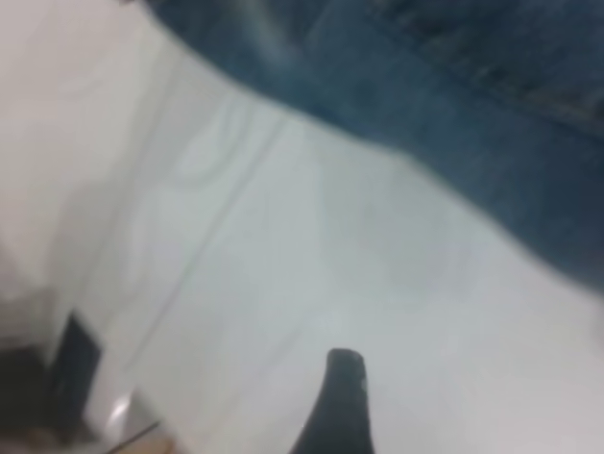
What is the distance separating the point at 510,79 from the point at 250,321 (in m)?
0.20

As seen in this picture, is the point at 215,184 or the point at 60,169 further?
the point at 60,169

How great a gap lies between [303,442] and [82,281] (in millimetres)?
450

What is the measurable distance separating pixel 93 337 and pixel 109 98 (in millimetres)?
195

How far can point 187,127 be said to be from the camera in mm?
386

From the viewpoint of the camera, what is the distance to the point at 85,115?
0.48 meters

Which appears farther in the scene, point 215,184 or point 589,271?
point 215,184

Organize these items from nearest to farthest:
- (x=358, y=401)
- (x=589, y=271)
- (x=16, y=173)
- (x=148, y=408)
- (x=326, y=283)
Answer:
(x=358, y=401) < (x=589, y=271) < (x=326, y=283) < (x=148, y=408) < (x=16, y=173)

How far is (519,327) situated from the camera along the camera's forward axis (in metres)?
0.23

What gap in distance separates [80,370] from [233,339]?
213mm

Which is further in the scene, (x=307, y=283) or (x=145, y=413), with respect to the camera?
(x=145, y=413)

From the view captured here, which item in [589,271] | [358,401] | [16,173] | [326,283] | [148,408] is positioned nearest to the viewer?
[358,401]

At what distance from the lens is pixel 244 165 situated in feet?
1.14

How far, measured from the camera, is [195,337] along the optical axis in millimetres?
388

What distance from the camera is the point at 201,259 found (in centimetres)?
38.0

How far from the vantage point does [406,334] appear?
270 mm

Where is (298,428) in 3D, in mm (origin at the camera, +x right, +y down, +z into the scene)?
(-2, 111, 323)

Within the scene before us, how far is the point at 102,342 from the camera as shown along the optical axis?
47.7cm

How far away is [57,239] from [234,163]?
257mm

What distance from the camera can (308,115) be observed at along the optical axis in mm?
306

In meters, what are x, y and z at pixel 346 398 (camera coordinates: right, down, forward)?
(0.008, 0.030, 0.103)

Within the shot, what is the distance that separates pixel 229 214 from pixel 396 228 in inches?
4.81

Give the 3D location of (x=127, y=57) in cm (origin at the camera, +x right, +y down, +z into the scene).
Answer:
(-13.0, -12.6, 43.7)
